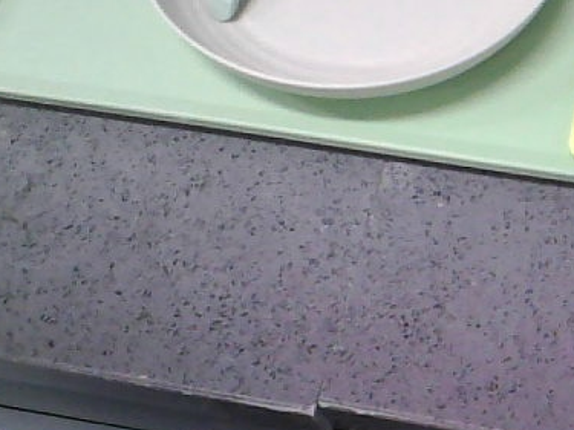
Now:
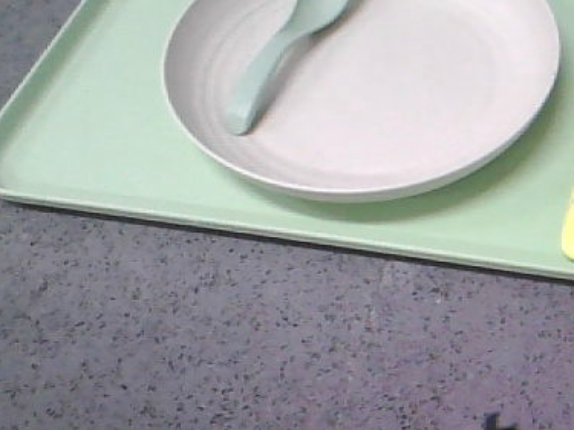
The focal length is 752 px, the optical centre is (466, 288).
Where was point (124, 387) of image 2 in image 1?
[119, 293]
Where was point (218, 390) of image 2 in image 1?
[215, 297]
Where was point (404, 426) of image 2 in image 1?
[407, 334]
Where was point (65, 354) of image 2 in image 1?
[55, 258]
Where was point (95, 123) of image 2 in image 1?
[70, 8]
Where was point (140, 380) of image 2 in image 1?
[134, 286]
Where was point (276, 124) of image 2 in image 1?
[263, 10]
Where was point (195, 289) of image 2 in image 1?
[186, 191]
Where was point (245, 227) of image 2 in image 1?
[236, 124]
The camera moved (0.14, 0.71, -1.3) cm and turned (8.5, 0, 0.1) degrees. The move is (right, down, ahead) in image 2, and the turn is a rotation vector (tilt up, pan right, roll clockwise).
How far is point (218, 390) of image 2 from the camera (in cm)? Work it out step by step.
In image 1: (215, 297)
Lens distortion: small
Corrected for the turn = (215, 297) rotated by (-8.5, 0, -0.1) degrees = (212, 410)
Shift in y = 410 − 390 = 20 px
Pixels from centre = 410 − 288 = 122 px
Depth = (focal length × move down − pixels from centre × move ahead) / shift = (752 × 0.71 − 122 × (-1.3)) / 20 = (533.92 − (-158.6)) / 20 = 692.52 / 20 = 34.6 cm
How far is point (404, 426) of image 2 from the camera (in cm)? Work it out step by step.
In image 1: (407, 334)
Lens distortion: small
Corrected for the turn = (407, 334) rotated by (-8.5, 0, -0.1) degrees = (406, 448)
Shift in y = 448 − 426 = 22 px
Pixels from centre = 448 − 288 = 160 px
Depth = (focal length × move down − pixels from centre × move ahead) / shift = (752 × 0.71 − 160 × (-1.3)) / 22 = (533.92 − (-208)) / 22 = 741.92 / 22 = 33.7 cm
